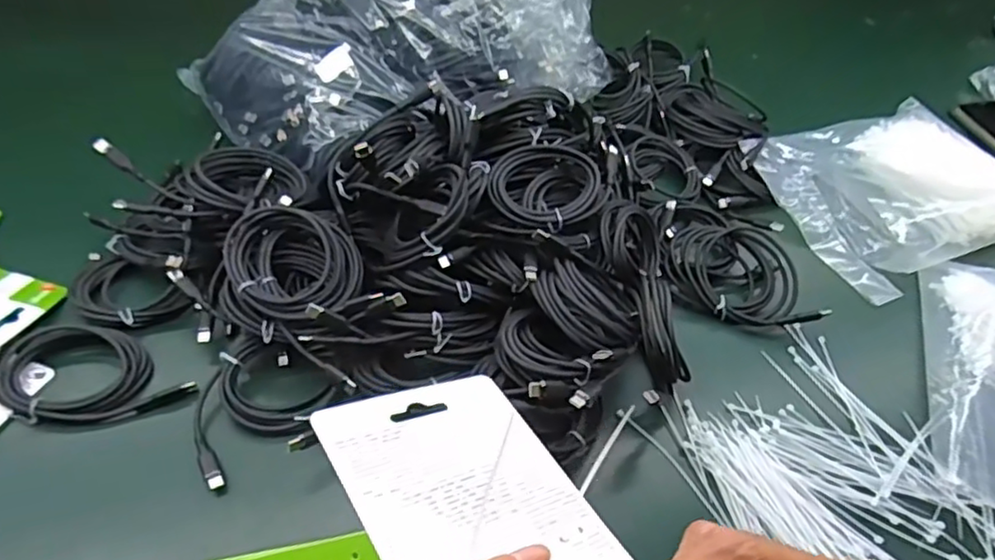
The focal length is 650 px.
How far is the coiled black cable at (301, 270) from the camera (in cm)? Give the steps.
Edges: (222, 262), (363, 262)
Real span ≈ 9.8 cm
Span in pixels = 363 − 222 = 141 px
Distance from the camera = focal length × real span ÷ span in pixels = 650 × 9.8 ÷ 141 = 45.2 cm
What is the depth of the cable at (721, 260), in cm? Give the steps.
Edges: (666, 230), (830, 313)
Real span ≈ 15.0 cm
Span in pixels = √((830 − 666)² + (313 − 230)²) = 184 px
Distance from the camera = focal length × real span ÷ span in pixels = 650 × 15.0 ÷ 184 = 53.0 cm
